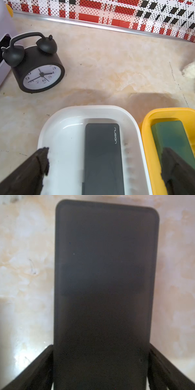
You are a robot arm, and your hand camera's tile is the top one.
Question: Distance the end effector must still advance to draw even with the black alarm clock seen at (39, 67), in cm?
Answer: 14.7 cm.

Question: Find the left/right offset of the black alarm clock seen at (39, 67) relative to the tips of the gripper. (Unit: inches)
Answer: Left 4.4 in.

